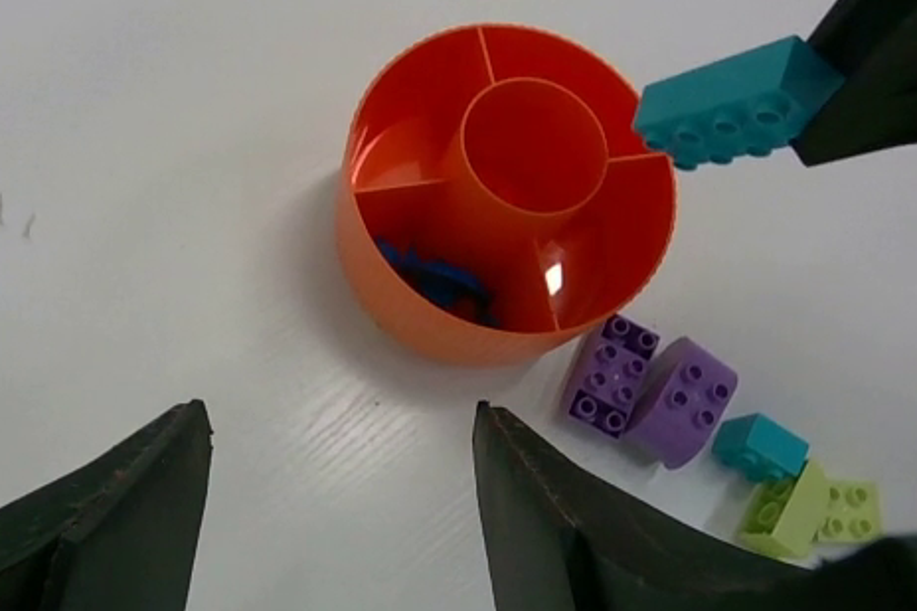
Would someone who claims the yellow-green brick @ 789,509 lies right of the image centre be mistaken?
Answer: no
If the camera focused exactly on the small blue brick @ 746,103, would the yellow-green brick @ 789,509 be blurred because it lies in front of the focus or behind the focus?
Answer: behind the focus
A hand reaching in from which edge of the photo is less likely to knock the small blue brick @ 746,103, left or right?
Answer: left
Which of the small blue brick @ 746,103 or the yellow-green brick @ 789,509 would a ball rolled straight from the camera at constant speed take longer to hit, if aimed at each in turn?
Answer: the yellow-green brick
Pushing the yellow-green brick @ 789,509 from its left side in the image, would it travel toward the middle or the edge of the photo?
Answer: the edge
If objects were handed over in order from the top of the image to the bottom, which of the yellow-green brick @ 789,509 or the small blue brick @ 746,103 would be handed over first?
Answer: the small blue brick
